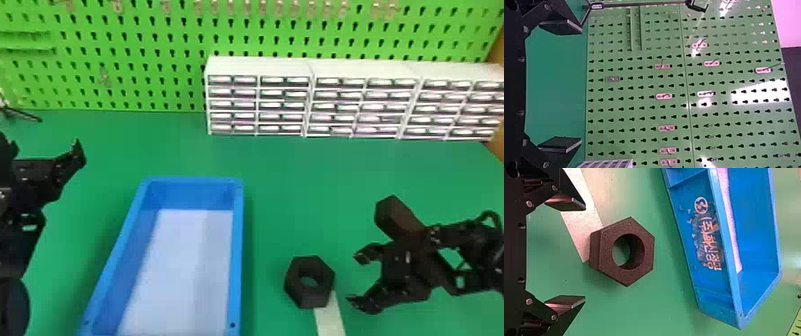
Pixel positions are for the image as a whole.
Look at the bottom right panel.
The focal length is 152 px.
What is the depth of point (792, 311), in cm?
78.6
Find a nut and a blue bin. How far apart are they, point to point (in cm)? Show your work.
Nut: at (605, 252), depth ≈ 19.1 cm
Blue bin: at (686, 238), depth ≈ 31.7 cm
Offset across the image ≈ 13.3 cm
Depth offset = 31.7 - 19.1 = 12.6 cm
Distance = sqrt(offset across the image^2 + depth offset^2) = sqrt(13.3^2 + 12.6^2) = 18.3 cm
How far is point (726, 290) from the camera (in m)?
0.296
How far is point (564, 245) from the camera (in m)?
0.209
